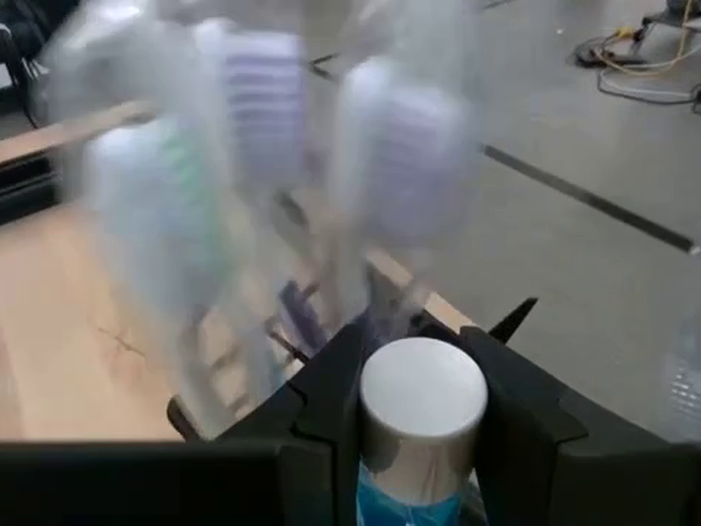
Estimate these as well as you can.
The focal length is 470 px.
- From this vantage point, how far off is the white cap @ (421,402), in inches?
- About 3.1 in
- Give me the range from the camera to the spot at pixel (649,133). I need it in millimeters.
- About 2069 mm
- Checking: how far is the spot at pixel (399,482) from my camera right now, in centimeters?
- About 8.0 cm
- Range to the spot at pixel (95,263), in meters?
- About 0.348 m
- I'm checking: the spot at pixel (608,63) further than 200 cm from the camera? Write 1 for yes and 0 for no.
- 1
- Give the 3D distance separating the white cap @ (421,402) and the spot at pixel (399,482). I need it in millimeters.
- About 15 mm
